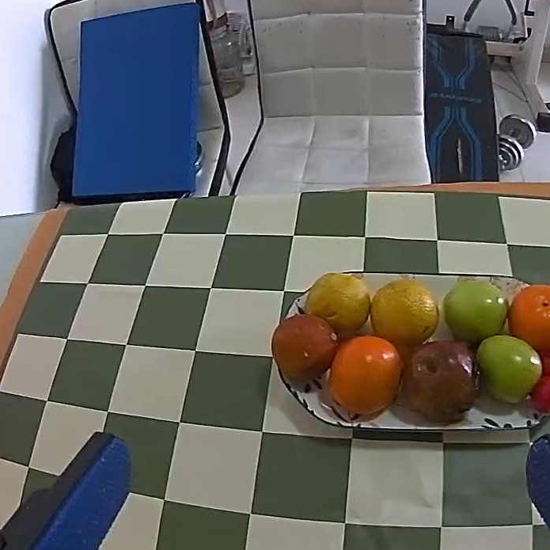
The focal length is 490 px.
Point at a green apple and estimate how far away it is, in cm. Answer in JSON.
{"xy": [474, 308], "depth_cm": 41.0}
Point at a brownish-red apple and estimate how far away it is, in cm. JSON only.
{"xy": [441, 378], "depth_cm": 36.3}
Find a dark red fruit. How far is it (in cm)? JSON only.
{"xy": [305, 347], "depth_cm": 38.5}
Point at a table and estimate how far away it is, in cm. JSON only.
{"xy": [242, 507], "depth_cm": 37.7}
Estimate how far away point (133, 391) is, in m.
0.444
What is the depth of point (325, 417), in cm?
39.1
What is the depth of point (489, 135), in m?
1.487
